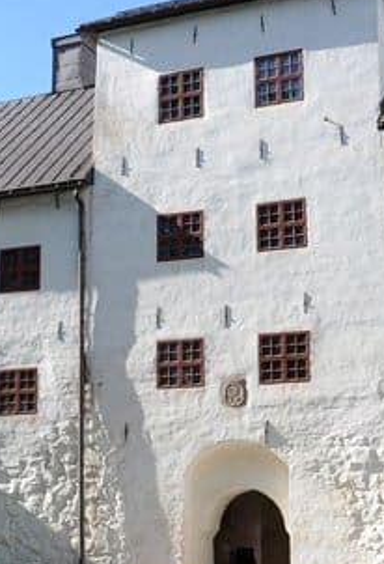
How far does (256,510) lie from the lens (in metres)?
23.9

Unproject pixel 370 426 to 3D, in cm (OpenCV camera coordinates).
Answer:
(330, 270, 2084)

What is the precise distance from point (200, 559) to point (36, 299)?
21.4 feet

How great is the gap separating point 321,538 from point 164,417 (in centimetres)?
393

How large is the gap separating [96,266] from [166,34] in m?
5.19

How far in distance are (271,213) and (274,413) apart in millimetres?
4010

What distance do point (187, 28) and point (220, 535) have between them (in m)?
10.9

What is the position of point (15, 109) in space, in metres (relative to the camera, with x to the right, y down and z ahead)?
(-4.55, -4.44, 28.77)

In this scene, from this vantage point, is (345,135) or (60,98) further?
(60,98)

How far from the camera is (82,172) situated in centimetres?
2403

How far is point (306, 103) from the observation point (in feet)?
74.4

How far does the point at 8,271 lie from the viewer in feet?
79.7

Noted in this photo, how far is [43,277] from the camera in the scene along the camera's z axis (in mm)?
23825

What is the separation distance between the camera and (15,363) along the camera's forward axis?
23.7 metres

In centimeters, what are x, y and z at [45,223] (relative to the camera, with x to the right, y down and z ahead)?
(-319, -128, 2413)

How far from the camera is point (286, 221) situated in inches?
879

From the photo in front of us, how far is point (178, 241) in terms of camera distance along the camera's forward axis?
2307cm

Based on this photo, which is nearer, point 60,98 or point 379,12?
point 379,12

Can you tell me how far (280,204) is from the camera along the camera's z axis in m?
22.4

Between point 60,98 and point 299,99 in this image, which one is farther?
point 60,98

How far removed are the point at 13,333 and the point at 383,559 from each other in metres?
9.06
